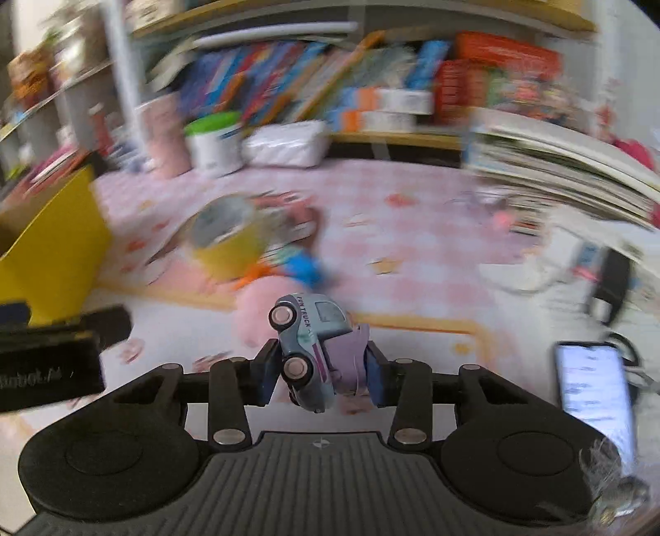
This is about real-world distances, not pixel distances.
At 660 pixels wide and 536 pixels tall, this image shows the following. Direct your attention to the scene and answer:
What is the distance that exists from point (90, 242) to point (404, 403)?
0.426 metres

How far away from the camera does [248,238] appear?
0.288m

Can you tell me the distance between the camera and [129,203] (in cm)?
49.1

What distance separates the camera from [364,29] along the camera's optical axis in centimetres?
46.3

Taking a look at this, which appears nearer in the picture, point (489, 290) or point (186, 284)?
point (489, 290)

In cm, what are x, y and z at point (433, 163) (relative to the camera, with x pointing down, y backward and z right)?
(-20.8, -52.7, 21.6)

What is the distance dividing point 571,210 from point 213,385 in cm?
37.2

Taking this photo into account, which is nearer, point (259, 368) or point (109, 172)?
point (259, 368)

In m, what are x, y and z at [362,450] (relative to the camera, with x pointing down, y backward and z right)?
(0.034, -0.053, 0.009)

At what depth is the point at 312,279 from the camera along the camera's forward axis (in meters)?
0.268

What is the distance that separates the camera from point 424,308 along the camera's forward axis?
0.259 m

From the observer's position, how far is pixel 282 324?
13.9 cm

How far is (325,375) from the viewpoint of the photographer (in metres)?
0.124

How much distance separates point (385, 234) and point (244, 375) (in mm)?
284

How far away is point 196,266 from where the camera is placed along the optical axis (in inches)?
12.90

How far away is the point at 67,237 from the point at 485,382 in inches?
16.16

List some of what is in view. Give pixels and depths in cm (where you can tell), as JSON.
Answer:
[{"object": "pale blue toy truck", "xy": [309, 342], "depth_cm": 13.3}, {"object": "lit phone", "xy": [593, 387]}]

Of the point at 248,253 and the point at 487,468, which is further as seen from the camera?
the point at 248,253
